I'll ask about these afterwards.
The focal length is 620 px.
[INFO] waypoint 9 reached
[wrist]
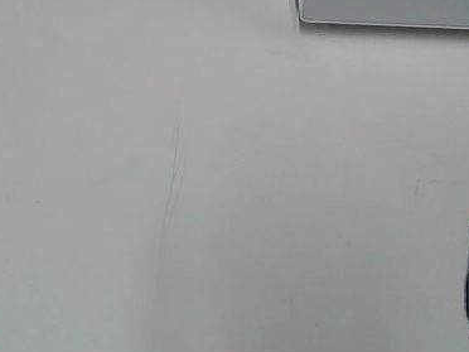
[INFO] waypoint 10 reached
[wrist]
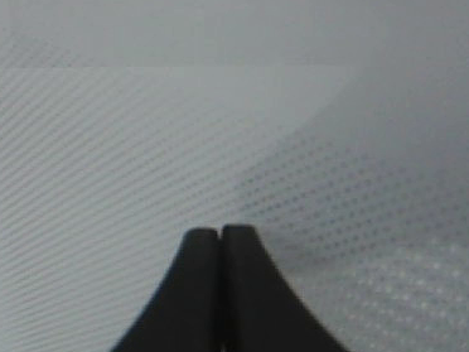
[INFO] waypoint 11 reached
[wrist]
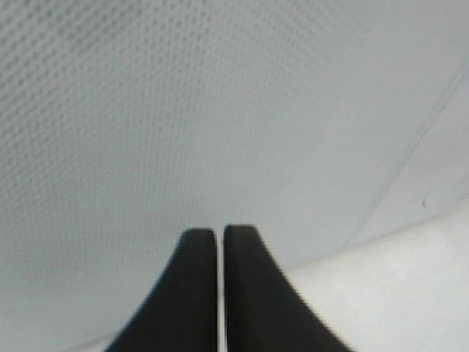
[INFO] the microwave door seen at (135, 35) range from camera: 0.118 meters
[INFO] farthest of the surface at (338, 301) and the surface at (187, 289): the surface at (338, 301)
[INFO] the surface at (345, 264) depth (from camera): 0.285 meters
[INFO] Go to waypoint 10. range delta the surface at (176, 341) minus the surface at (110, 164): -0.078 meters
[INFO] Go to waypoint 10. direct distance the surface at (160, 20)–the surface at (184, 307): 0.066 meters
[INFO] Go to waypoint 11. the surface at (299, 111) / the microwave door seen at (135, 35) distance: 0.059 meters
